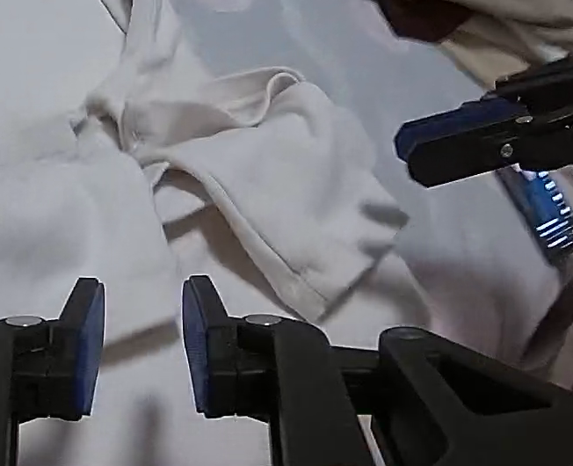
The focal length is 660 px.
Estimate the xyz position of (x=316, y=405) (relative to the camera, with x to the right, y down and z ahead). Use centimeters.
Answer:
(0.4, 2.2, 8.3)

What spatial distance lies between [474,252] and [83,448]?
11.12 inches

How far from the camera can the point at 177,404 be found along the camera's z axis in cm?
25.0

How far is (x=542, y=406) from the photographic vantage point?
82mm

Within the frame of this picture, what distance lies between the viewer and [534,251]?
0.461 m

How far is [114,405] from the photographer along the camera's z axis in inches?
9.24

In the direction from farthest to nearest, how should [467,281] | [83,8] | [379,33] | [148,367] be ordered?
1. [379,33]
2. [467,281]
3. [83,8]
4. [148,367]

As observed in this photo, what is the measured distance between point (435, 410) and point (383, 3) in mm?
526

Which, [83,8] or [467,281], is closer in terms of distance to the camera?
[83,8]

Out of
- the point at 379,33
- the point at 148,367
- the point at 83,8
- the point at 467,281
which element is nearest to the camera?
the point at 148,367

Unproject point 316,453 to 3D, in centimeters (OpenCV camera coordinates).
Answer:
(0.4, 2.6, 7.4)

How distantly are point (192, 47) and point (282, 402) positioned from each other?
32.8 centimetres

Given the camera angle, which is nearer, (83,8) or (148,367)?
(148,367)

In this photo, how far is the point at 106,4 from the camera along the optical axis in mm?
364

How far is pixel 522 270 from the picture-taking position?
44.1 cm

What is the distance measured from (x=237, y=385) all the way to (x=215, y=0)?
366 mm

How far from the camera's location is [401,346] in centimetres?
9.8

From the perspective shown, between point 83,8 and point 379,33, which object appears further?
point 379,33

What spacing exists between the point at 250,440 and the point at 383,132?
245 mm

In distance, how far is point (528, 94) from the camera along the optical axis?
25.6cm

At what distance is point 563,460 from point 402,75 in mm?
454

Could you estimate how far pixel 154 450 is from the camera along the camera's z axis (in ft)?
0.773

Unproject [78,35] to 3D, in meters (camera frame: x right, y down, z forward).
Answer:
(-0.112, -0.107, 0.334)
